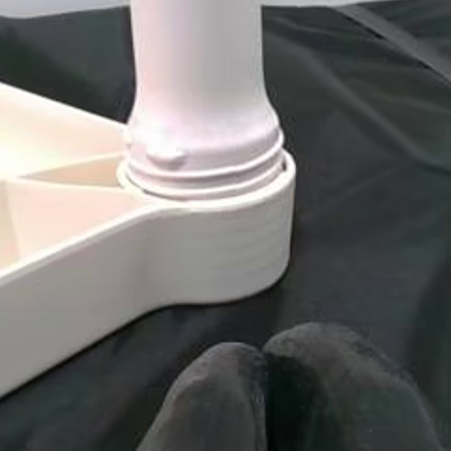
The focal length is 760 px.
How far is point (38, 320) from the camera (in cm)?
17.7
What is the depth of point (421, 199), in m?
0.24
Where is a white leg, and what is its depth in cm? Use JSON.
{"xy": [204, 137], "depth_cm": 18.7}
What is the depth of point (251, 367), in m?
0.09
